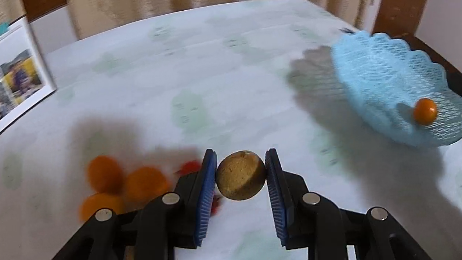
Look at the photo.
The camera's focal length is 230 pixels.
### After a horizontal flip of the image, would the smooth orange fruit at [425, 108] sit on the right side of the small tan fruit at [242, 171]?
no

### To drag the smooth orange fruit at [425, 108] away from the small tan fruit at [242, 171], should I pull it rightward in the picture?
yes

